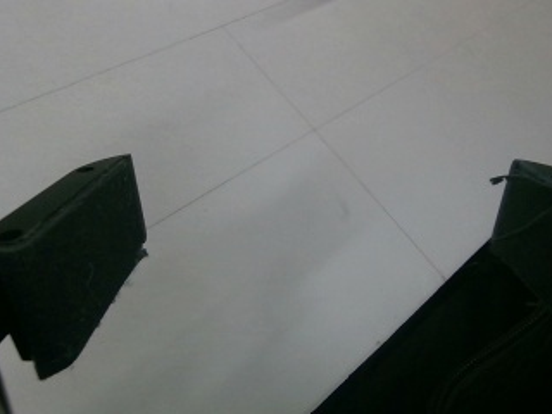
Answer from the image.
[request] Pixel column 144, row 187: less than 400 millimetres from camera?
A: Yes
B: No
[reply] A
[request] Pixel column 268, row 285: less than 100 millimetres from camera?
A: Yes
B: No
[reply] B
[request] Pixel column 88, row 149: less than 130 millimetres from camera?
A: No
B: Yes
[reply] A
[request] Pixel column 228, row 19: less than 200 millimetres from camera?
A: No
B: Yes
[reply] A
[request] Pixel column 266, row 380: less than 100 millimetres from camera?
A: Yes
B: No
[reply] B
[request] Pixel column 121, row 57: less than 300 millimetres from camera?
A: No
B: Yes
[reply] B
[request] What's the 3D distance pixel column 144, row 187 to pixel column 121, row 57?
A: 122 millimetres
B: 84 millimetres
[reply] B
